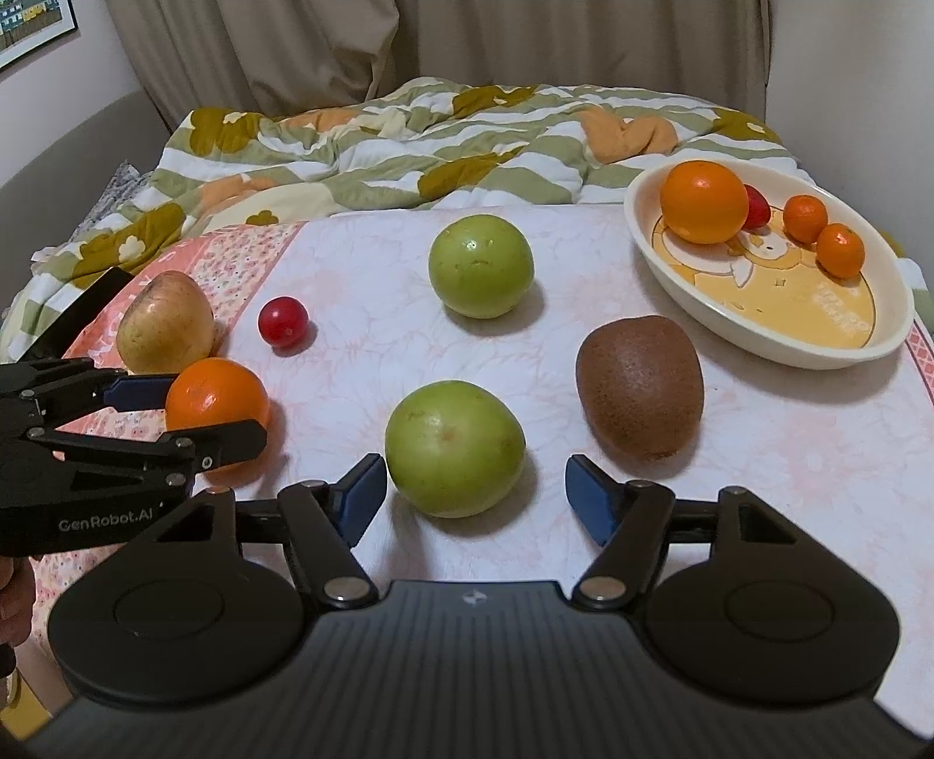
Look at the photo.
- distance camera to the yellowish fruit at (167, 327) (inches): 8.3
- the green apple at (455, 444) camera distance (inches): 5.6
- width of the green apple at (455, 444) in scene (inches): 2.0
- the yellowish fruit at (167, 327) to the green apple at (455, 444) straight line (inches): 7.6
